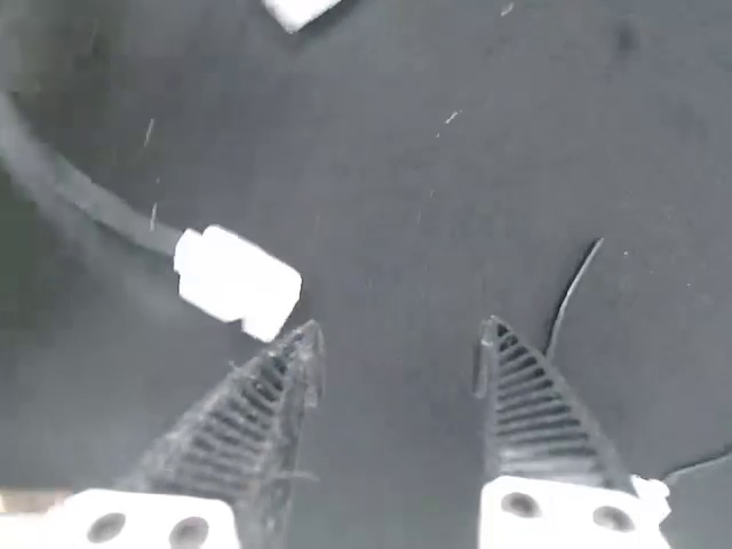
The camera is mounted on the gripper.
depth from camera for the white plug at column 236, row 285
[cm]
Approximately 23.5 cm
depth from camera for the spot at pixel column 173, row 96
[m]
Approximately 0.232 m
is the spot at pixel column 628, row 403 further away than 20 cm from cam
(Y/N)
Y
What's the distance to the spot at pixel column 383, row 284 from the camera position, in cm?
Approximately 26.3 cm
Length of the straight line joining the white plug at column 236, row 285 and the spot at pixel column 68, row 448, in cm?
Approximately 10.9 cm
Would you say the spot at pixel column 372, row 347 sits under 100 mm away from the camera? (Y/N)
N
